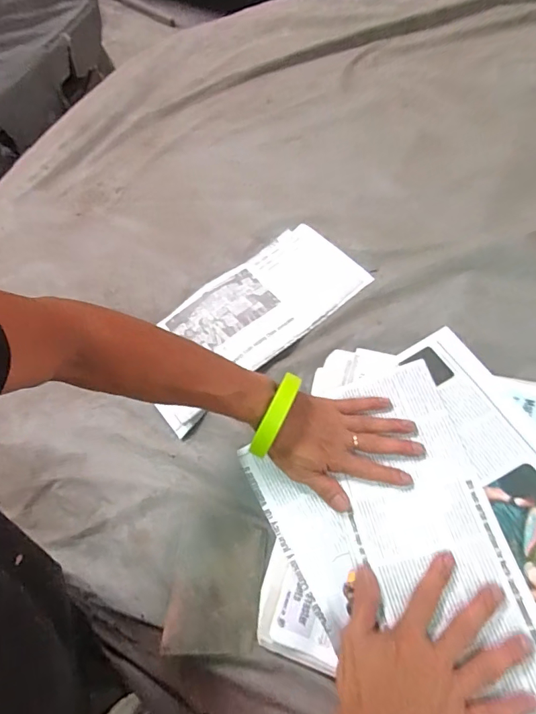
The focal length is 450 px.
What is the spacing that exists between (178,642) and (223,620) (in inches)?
2.11

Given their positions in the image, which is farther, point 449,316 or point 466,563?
point 449,316

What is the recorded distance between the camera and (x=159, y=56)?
1.034 m

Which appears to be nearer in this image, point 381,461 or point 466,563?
point 466,563

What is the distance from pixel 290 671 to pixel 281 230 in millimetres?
558

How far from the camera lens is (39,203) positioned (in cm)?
85.3

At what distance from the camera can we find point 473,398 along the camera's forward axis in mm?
498

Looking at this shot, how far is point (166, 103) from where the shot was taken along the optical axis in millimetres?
952

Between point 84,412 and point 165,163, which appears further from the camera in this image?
point 165,163

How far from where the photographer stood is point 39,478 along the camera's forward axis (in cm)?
59.2

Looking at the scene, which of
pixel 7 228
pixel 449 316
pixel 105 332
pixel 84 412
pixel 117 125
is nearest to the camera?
pixel 105 332

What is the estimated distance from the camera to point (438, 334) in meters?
0.537

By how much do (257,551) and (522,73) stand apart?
0.912 m

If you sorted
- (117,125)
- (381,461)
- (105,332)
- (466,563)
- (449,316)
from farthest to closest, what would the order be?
(117,125), (449,316), (381,461), (466,563), (105,332)

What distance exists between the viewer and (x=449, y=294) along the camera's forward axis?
580 mm

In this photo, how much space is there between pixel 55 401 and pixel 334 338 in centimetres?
41.5

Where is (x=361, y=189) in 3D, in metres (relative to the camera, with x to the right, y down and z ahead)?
(0.150, -0.276, 0.714)

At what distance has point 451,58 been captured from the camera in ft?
2.830

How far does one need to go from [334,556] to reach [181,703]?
0.241m

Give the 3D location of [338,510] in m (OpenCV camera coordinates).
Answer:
(0.071, 0.155, 0.473)

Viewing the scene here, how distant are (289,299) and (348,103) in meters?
0.473

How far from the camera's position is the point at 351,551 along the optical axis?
1.526 feet

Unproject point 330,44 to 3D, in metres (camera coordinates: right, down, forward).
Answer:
(0.140, -0.706, 0.962)
